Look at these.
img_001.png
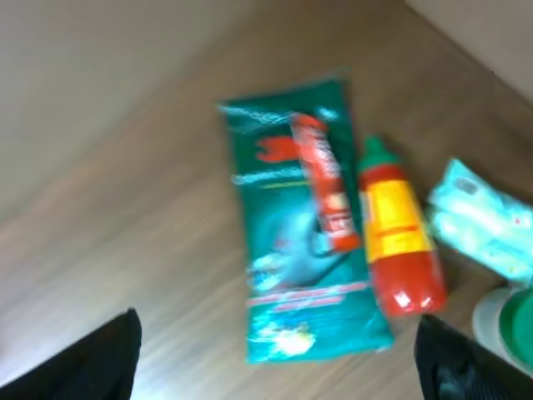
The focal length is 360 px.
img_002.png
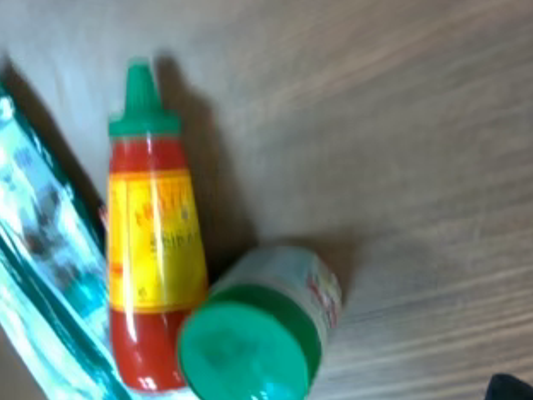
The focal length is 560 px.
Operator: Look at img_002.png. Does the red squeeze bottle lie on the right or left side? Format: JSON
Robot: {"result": "left"}
